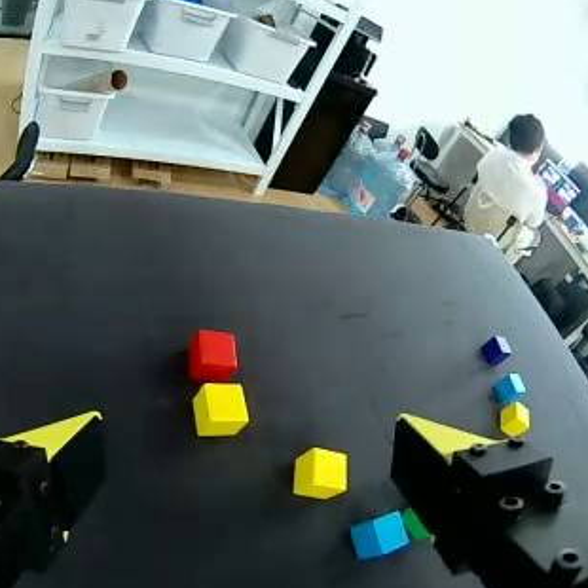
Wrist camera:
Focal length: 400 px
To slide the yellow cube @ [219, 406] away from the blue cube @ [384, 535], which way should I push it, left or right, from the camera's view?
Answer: Left
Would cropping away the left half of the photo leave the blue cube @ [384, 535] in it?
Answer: Yes
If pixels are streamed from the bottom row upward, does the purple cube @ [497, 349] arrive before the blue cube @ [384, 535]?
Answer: No
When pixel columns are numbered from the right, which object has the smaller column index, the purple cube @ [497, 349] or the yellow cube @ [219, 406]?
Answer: The purple cube
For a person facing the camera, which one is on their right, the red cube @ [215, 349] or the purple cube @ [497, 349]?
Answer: The red cube
